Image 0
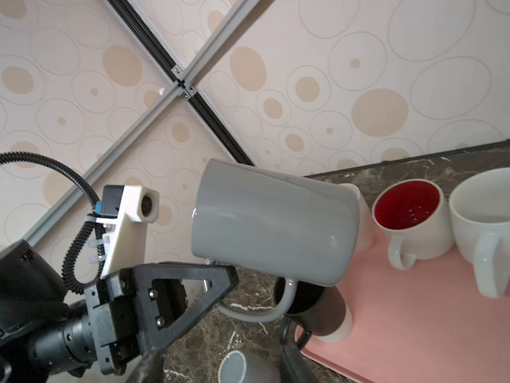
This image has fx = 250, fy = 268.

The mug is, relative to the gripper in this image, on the right.
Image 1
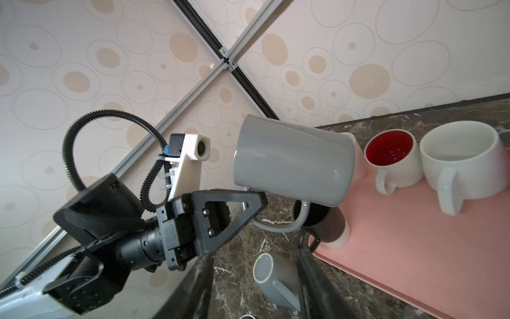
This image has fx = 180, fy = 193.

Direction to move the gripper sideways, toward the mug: right.
